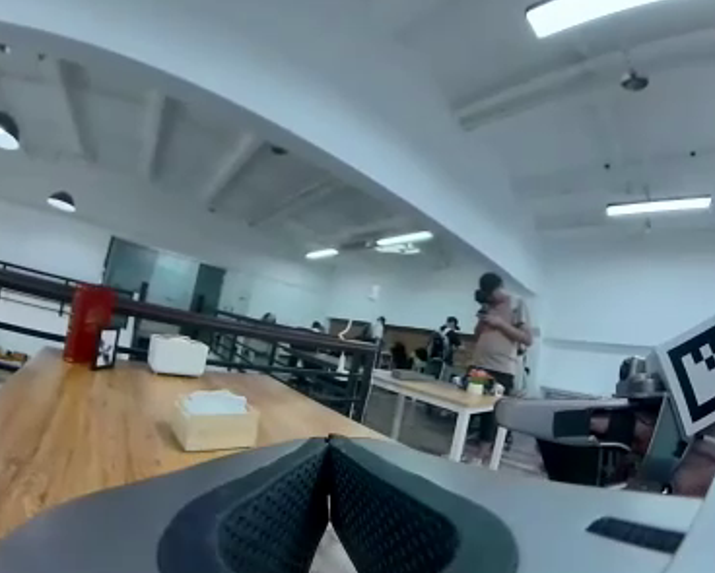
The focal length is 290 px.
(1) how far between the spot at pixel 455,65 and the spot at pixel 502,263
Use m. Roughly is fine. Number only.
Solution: 2.28
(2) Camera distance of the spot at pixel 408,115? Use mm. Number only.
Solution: 2478
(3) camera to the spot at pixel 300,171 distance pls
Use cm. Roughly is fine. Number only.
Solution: 470
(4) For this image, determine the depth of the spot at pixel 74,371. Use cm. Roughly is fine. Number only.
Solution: 64
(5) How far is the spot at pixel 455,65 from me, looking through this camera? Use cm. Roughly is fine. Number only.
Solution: 249
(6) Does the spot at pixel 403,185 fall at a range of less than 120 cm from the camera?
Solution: no
